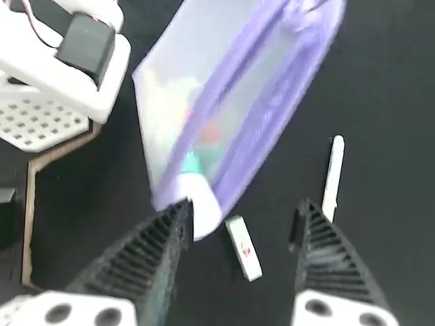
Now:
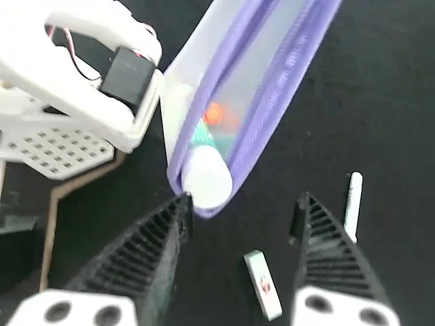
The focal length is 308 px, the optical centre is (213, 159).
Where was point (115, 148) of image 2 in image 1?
[89, 118]
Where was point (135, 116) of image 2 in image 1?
[98, 85]
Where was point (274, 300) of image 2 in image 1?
[254, 263]
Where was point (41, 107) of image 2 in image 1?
[6, 78]
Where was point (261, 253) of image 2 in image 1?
[241, 218]
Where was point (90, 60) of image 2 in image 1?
[60, 25]
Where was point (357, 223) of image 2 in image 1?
[338, 187]
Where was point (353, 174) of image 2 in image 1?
[335, 138]
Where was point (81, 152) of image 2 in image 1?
[54, 123]
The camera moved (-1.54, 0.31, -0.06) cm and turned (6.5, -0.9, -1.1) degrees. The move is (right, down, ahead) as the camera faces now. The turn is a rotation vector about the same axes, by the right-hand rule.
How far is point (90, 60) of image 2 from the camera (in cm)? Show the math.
Match in image 1: (60, 25)
Lens distortion: small
Without the rotation = (60, 25) rotated by (-6.5, 0.9, 1.1) degrees = (74, 63)
Disparity in x = 74 - 90 = -16 px
Pixels from centre = 74 - 213 = -139 px
Depth = (focal length * move right - pixels from centre * move ahead) / disparity = (308 * (-1.54) - (-139) * (-0.06)) / (-16) = (-474.32 - 8.34) / (-16) = -482.66 / (-16) = 30.2 cm
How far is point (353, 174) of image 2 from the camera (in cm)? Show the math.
Match in image 1: (335, 138)
Lens distortion: small
Without the rotation = (335, 138) rotated by (-6.5, 0.9, 1.1) degrees = (341, 175)
Disparity in x = 341 - 353 = -12 px
Pixels from centre = 341 - 213 = 128 px
Depth = (focal length * move right - pixels from centre * move ahead) / disparity = (308 * (-1.54) - 128 * (-0.06)) / (-12) = (-474.32 - (-7.68)) / (-12) = -466.64 / (-12) = 38.9 cm
